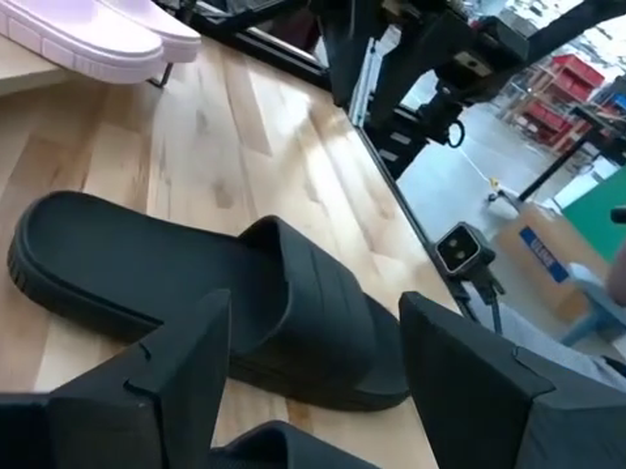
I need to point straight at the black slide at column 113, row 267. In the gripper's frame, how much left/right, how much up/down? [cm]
left 10.1 and down 3.6
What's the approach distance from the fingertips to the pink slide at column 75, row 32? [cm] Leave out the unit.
23.4
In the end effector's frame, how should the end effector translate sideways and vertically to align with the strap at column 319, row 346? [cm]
right 1.0 and down 7.9
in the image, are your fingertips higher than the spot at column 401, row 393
yes
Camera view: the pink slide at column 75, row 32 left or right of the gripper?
left
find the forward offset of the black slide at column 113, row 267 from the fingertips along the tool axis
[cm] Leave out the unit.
11.1
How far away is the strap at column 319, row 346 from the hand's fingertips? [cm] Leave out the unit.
12.8
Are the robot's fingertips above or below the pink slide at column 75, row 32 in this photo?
below
